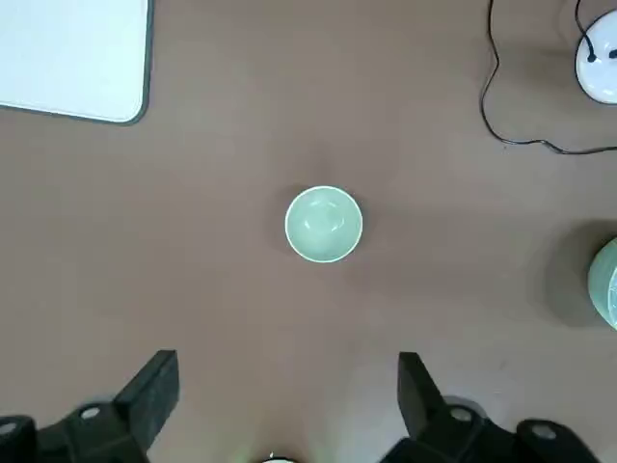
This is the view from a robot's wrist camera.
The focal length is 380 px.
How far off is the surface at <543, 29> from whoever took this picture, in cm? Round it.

58 cm.

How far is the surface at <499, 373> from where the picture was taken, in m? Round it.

0.69 m.

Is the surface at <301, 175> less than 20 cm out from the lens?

Nope.

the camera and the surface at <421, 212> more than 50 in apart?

Nope.

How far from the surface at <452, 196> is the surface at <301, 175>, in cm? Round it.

26 cm.

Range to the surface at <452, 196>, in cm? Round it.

63 cm.

